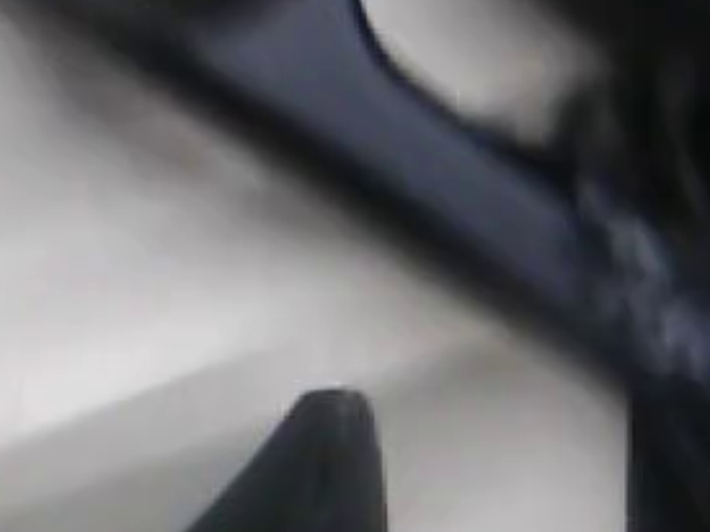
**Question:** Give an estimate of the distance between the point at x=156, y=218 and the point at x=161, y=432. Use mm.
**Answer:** 26

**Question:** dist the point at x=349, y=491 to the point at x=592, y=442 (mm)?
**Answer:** 83

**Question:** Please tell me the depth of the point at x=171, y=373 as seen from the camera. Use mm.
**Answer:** 158

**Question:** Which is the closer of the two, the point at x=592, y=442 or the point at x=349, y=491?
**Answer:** point at x=349, y=491

